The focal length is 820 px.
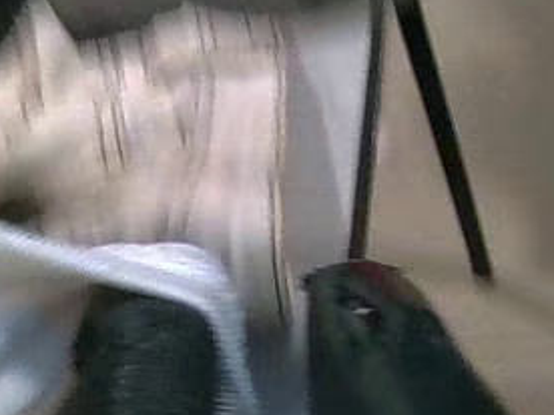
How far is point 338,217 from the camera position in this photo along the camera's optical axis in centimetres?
26.6

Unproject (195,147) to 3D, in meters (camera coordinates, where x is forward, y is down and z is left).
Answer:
(0.252, -0.018, 0.026)

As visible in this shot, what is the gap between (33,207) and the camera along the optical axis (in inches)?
10.64

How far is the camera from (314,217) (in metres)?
0.265

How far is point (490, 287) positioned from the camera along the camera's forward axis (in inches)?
40.72

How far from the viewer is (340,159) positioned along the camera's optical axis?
11.23 inches

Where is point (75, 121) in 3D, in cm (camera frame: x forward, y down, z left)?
(30.0, -3.2, 7.6)

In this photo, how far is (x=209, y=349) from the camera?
76mm

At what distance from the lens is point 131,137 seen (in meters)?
0.277

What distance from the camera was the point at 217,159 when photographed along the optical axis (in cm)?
24.1

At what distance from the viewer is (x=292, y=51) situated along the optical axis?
0.331 m
